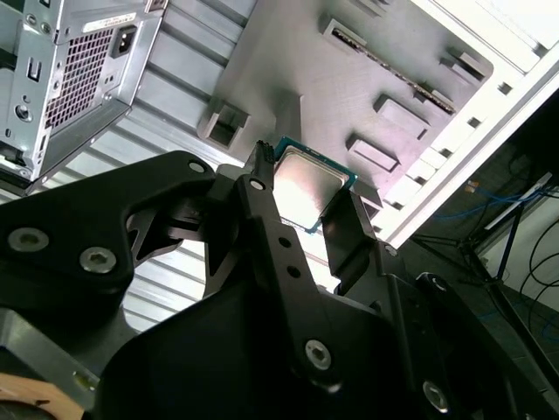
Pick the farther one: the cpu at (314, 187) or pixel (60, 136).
pixel (60, 136)
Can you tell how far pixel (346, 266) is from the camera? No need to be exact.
14 centimetres
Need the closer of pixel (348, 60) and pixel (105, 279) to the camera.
pixel (105, 279)
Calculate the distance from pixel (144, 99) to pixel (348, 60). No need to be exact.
21 centimetres
